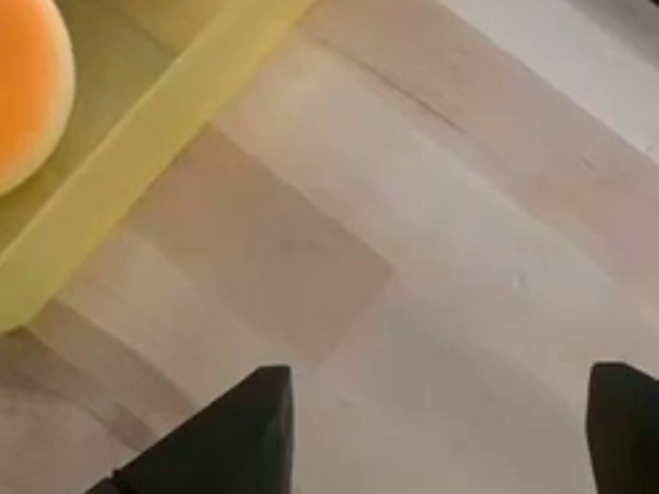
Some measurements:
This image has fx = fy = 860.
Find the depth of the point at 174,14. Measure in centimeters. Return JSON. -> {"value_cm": 30}
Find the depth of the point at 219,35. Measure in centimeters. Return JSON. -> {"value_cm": 24}
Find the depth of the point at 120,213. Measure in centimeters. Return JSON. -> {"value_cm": 28}
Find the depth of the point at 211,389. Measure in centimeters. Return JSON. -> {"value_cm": 27}
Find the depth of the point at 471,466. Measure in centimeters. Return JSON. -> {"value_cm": 27}
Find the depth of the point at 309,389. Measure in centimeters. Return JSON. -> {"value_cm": 27}
